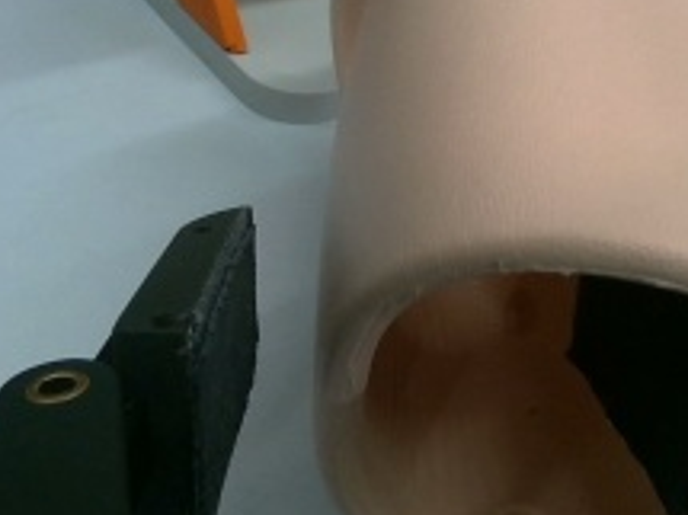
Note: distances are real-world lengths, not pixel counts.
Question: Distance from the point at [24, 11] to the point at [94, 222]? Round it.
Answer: 4 inches.

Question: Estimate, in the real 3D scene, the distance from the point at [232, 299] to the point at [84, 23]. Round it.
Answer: 8 inches.

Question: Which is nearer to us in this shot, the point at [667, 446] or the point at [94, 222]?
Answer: The point at [667, 446].

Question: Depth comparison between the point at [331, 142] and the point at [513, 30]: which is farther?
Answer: The point at [331, 142].

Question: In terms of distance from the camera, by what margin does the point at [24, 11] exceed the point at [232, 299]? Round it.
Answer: 6 inches.

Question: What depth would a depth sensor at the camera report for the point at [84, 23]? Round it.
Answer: 10 inches.

